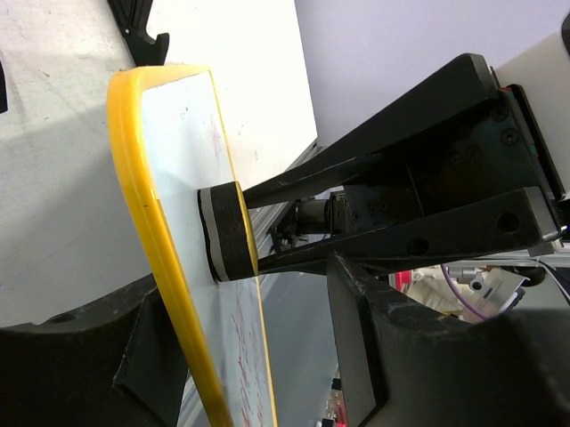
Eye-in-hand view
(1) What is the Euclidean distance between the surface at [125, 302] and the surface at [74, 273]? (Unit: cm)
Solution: 19.2
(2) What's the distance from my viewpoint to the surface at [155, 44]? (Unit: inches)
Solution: 11.3
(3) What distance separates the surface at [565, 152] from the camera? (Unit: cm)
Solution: 12.8
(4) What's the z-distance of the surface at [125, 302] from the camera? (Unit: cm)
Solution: 8.7
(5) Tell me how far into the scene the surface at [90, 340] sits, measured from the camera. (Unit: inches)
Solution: 2.3
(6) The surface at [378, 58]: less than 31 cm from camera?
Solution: No.
